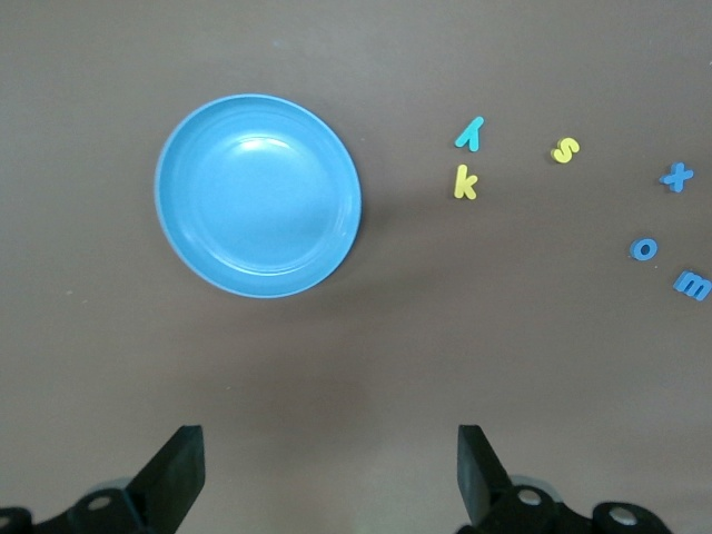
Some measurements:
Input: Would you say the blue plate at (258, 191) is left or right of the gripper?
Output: Left
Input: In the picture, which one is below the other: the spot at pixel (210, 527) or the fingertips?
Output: The spot at pixel (210, 527)
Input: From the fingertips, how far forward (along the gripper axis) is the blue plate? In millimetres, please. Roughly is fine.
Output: 279 mm
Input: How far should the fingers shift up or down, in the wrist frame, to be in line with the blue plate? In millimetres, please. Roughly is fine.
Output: Up 118 mm
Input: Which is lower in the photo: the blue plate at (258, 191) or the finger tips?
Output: The finger tips
